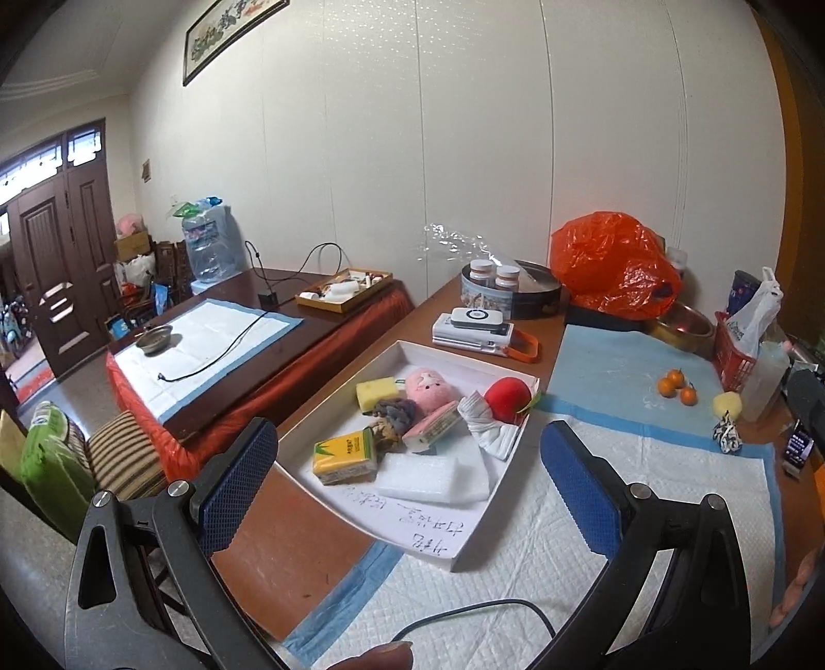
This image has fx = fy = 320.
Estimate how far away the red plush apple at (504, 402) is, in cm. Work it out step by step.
Actual size ~ 6.1 cm
Endpoints: (497, 419), (517, 377)
Size in pixels = sqrt((517 - 497)**2 + (419 - 377)**2) = 47 px
Depth = focal length * actual size / size in pixels = 320 * 6.1 / 47 = 41.5 cm
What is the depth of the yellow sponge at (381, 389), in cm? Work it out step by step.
Actual size ~ 6.4 cm
Endpoints: (357, 400), (397, 383)
Size in pixels = sqrt((397 - 357)**2 + (400 - 383)**2) = 43 px
Depth = focal length * actual size / size in pixels = 320 * 6.4 / 43 = 47.6 cm
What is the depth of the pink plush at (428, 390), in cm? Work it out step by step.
Actual size ~ 5.4 cm
Endpoints: (414, 402), (443, 379)
Size in pixels = sqrt((443 - 414)**2 + (402 - 379)**2) = 37 px
Depth = focal length * actual size / size in pixels = 320 * 5.4 / 37 = 46.7 cm
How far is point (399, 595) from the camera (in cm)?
22.7
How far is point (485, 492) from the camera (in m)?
0.312
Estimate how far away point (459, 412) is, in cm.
37.2
